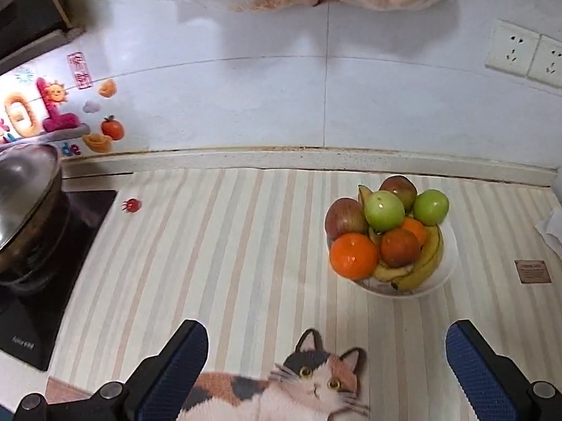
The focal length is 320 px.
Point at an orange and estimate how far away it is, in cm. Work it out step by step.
Pixel: (353, 254)
Endpoints: (330, 248), (377, 264)
Size in pixels = √((377 − 330)² + (264 − 248)²) = 50 px
Physical size ≈ 6.6 cm
Distance = focal length × physical size / size in pixels = 320 × 6.6 / 50 = 42.2 cm
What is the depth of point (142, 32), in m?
0.390
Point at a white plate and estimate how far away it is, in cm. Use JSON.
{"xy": [450, 245], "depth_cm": 48.4}
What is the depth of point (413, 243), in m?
0.416
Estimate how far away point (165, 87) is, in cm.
48.3
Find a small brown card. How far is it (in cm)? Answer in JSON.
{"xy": [531, 271], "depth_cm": 48.7}
